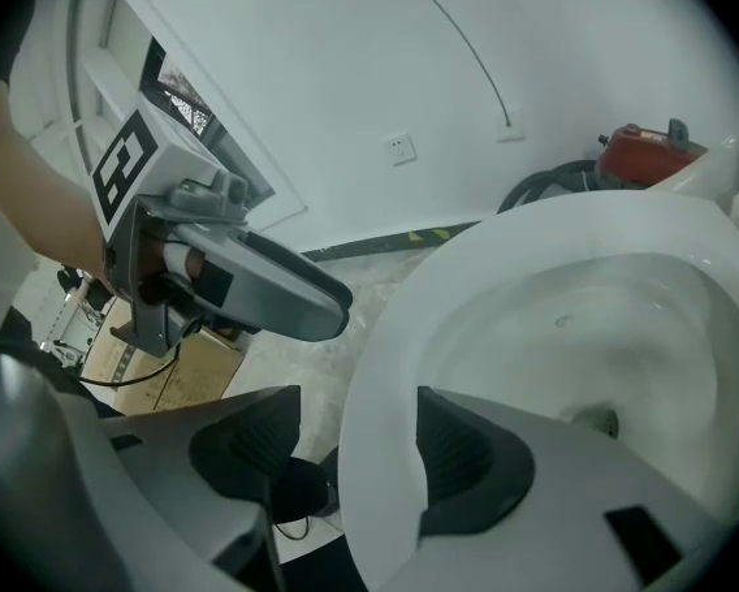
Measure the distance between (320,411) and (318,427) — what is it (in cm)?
4.9

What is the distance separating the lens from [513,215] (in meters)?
0.149

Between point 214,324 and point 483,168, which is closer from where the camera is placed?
point 214,324

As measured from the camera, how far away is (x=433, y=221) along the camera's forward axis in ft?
2.330

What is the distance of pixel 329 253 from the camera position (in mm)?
1034

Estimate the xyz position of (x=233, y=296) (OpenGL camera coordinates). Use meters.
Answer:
(-0.062, 0.000, -0.078)

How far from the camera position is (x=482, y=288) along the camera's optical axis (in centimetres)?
14.5

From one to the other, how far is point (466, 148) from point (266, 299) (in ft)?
2.218

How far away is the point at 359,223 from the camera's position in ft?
2.729

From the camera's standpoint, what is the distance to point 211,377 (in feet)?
2.435

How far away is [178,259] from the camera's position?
7.4cm

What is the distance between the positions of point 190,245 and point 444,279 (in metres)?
0.168

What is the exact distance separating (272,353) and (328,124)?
0.947 m

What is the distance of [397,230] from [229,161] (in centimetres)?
139.7

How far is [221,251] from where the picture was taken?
0.073 metres

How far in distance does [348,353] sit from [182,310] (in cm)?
58.8

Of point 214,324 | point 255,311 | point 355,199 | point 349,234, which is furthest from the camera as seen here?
point 349,234

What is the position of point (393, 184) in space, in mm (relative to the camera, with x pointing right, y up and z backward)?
(89, 397, -643)

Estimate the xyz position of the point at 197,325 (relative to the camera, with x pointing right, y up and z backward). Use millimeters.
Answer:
(-133, -24, -121)

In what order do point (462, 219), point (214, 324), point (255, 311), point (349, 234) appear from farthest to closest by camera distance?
1. point (349, 234)
2. point (462, 219)
3. point (214, 324)
4. point (255, 311)

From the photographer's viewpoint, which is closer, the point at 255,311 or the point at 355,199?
the point at 255,311

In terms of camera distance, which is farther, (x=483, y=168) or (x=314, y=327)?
(x=483, y=168)

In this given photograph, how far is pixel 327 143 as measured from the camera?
581 mm
